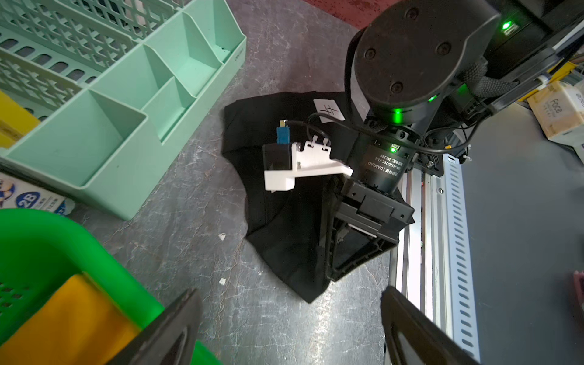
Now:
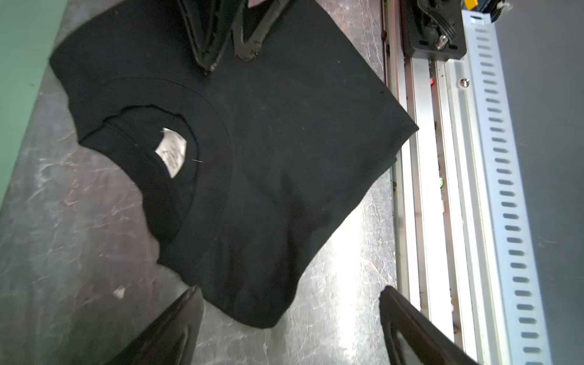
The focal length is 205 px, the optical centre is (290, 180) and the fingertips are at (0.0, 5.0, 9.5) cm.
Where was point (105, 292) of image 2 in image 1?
[214, 233]
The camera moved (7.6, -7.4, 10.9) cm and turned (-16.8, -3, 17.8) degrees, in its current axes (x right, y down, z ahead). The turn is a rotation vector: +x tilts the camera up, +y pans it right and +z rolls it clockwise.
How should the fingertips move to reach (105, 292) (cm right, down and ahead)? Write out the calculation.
In image 1: (214, 233)
Lens distortion: small
Without the rotation = (214, 233) rotated by (16.8, 3, -17.8) degrees = (239, 190)
Disparity in x = 239 - 105 = 134 px
Pixels from centre = 239 - 290 = -51 px
Depth = (focal length * move right - pixels from centre * move ahead) / disparity = (205 * 7.6 - (-51) * 10.9) / 134 = (1558 - (-555.9)) / 134 = 2113.9 / 134 = 15.8 cm
Right of the camera ~ -14.3 cm
Down from the camera ~ 8.1 cm
From the fingertips = (right, down, depth) - fingertips = (-14.3, 8.1, 15.8) - (0.0, 5.0, 9.5) = (-14.3, 3.1, 6.3) cm
Would closing now pinch that exact spot? no
